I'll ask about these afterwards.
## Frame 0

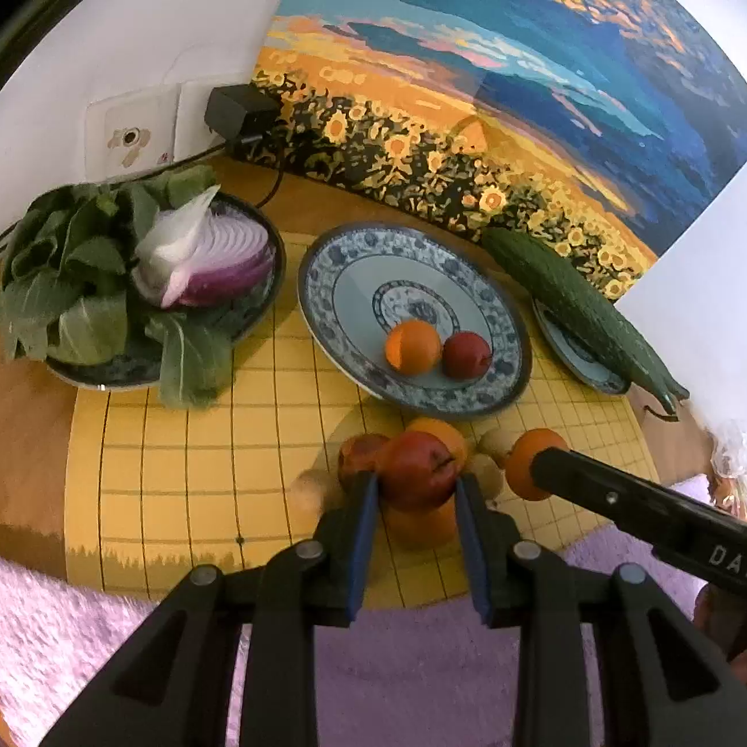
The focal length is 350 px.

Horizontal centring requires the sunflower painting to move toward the left.
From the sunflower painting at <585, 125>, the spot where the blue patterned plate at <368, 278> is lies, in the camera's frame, 7.8 in to the left, 6.8 in down and 0.5 in forward.
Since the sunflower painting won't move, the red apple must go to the right in the image to meet it.
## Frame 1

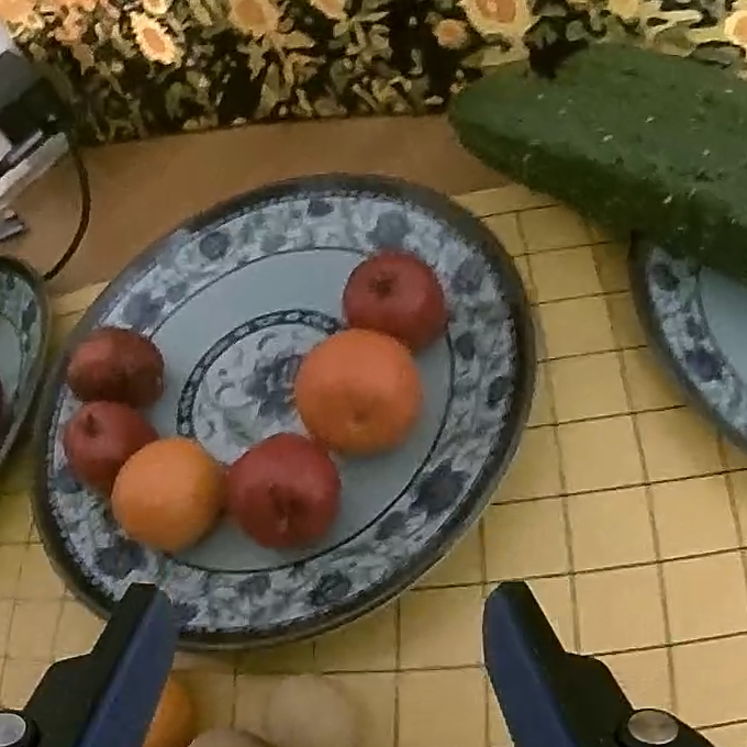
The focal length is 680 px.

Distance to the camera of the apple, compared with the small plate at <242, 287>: closer.
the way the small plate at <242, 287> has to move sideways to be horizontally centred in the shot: right.
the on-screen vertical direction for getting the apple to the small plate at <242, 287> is up
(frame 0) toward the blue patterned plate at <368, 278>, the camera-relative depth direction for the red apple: farther
